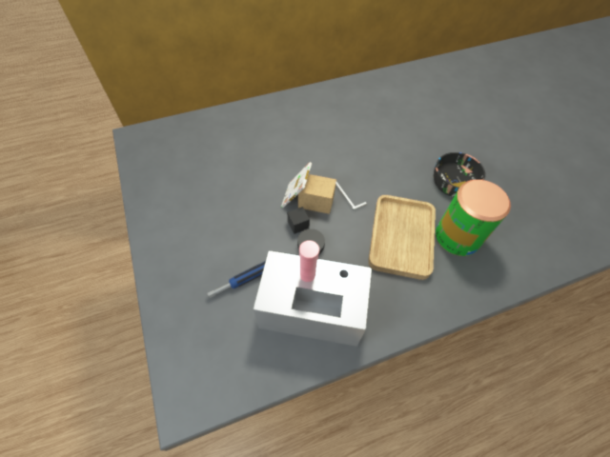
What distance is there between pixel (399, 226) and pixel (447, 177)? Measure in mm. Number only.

147

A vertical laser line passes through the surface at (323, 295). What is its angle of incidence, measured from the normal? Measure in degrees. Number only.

88

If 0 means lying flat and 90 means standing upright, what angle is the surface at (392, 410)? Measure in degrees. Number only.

0

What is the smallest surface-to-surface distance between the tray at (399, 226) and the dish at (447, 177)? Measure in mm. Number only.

44

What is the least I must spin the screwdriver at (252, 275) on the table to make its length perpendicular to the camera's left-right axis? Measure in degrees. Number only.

58

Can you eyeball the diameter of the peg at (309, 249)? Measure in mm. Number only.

23

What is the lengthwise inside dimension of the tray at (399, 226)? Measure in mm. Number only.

132

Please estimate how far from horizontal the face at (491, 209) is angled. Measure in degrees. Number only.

0

